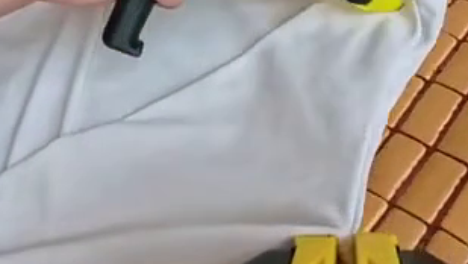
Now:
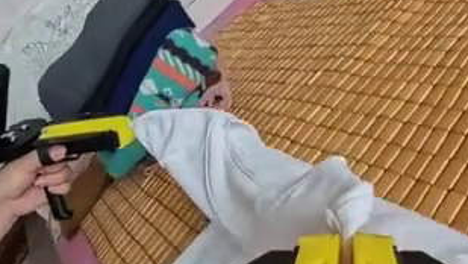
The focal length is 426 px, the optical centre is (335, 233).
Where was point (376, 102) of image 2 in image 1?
out of view
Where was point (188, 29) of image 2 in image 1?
out of view
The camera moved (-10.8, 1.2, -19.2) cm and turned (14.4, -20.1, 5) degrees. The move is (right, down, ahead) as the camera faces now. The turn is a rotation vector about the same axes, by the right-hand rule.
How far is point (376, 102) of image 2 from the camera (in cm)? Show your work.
Match in image 1: out of view, so can't triangulate
Estimated depth ≈ 66.5 cm
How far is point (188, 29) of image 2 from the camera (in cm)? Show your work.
Match in image 1: out of view, so can't triangulate
Estimated depth ≈ 77.5 cm
